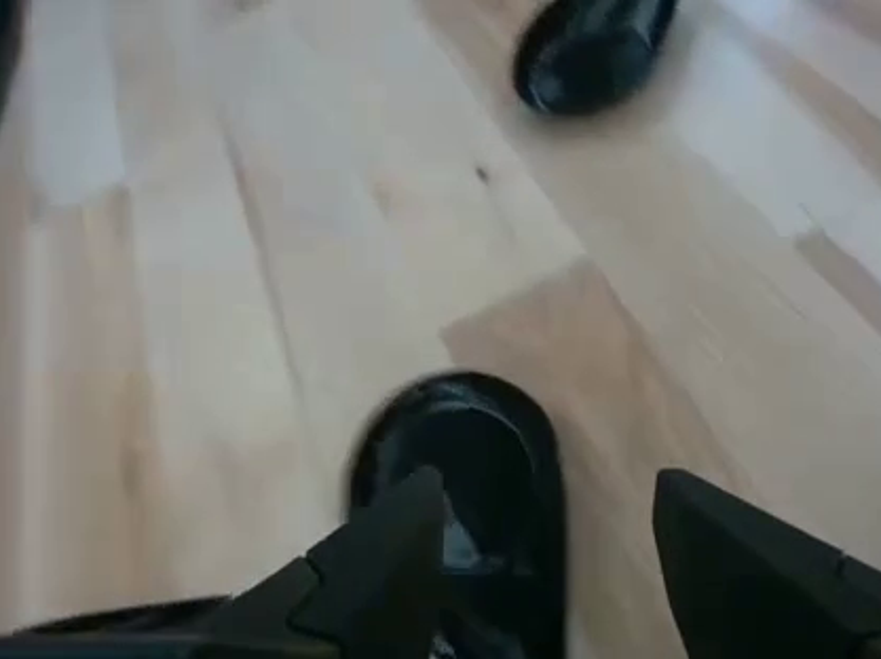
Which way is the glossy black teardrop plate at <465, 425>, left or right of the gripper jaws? left
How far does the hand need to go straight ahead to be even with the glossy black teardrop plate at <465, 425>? 6 centimeters
